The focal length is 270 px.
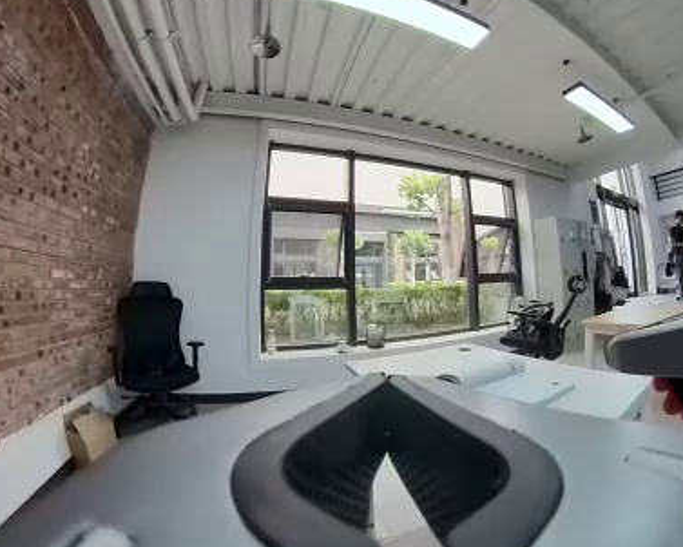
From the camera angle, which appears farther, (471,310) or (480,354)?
(471,310)

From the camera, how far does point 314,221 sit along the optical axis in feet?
9.465

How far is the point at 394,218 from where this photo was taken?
3.160 meters

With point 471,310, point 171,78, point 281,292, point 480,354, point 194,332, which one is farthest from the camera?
point 471,310

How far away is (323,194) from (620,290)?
5.236 metres

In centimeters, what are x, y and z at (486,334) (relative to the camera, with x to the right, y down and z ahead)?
(177.7, 79.4, 310.0)

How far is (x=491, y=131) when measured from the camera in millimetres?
2796

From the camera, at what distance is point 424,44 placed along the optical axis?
63.87 inches

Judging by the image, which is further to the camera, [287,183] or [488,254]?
[488,254]

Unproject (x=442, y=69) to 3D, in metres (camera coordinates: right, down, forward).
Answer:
(0.843, -1.770, 1.881)

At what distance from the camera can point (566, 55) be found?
1.379 meters

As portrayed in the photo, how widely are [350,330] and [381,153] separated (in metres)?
2.068

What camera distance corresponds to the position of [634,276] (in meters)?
4.006

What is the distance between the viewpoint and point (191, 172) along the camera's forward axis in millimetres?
2346

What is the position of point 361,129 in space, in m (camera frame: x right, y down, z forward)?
(0.184, -1.526, 2.656)

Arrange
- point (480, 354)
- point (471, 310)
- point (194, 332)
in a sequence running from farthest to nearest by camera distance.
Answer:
point (471, 310), point (194, 332), point (480, 354)

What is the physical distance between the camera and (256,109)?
7.765 feet

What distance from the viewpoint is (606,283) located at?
3274 millimetres

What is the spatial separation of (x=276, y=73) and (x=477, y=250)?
3.137m

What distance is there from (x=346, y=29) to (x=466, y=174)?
2555 millimetres

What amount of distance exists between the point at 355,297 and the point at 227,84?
99.58 inches

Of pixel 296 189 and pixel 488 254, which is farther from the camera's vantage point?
pixel 488 254

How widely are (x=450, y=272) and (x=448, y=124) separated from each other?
1863mm
